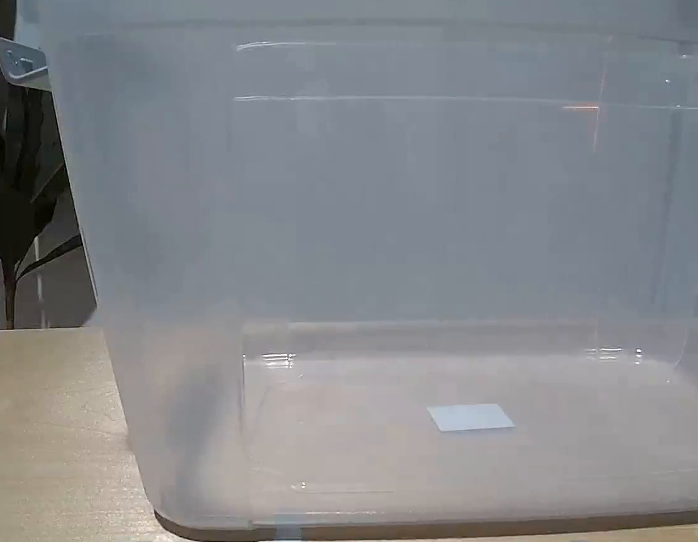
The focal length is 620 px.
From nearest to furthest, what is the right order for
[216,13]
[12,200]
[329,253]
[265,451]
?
[216,13] < [329,253] < [265,451] < [12,200]

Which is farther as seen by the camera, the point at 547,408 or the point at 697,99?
the point at 547,408

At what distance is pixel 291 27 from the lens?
0.613 feet

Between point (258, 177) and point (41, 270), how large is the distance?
4.344 ft

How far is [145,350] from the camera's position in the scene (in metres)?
0.220

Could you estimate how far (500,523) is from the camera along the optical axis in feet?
0.811

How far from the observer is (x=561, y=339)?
0.220m

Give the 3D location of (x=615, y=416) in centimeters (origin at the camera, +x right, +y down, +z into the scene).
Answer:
(10.5, 5.5, 23.0)

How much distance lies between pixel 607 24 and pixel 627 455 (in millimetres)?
161

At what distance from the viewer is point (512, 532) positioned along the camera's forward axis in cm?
24.1

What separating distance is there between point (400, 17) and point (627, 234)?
10.4 cm

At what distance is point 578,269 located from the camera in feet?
0.696

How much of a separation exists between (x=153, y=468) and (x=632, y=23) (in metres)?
0.233

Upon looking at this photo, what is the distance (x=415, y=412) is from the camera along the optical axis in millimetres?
227

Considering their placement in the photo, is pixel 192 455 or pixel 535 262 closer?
pixel 535 262

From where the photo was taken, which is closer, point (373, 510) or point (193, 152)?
point (193, 152)

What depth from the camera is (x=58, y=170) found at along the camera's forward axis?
3.987 feet

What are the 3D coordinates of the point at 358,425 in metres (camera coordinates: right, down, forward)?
(0.003, 0.057, 0.228)

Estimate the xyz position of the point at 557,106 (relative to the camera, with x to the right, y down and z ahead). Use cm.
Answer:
(6.5, -5.3, 19.6)

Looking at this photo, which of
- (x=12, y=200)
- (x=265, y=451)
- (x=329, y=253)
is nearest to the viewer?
(x=329, y=253)

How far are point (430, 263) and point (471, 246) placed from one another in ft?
0.049

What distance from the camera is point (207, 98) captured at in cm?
19.4

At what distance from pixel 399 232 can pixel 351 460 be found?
0.091m
